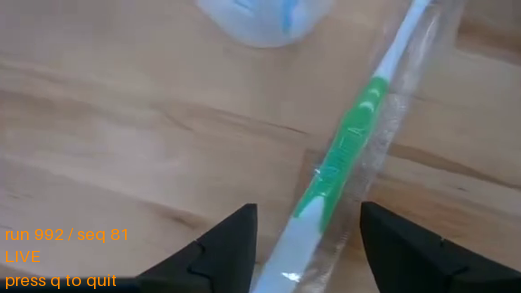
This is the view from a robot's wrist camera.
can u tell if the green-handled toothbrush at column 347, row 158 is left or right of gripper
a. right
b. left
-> a
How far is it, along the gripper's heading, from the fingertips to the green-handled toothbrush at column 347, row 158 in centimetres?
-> 1.1 centimeters
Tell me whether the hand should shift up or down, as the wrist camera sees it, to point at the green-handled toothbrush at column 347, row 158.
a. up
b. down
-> a
